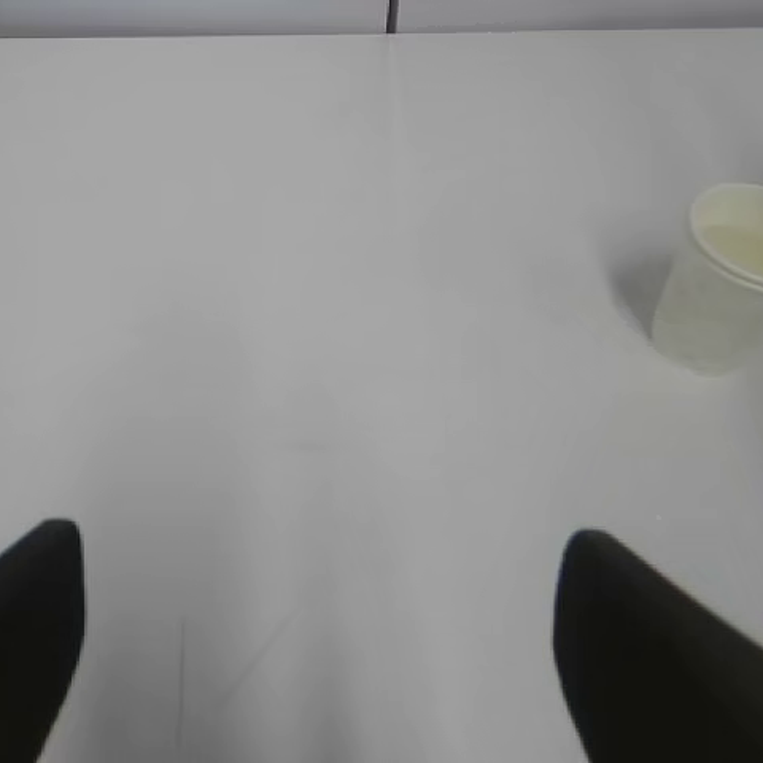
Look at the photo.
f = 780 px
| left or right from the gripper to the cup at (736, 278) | right |
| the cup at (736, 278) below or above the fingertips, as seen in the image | above |
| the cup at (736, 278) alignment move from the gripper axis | right 199 millimeters, down 28 millimeters |
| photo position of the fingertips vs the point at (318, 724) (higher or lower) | higher |
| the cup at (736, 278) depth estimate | 377 millimeters |
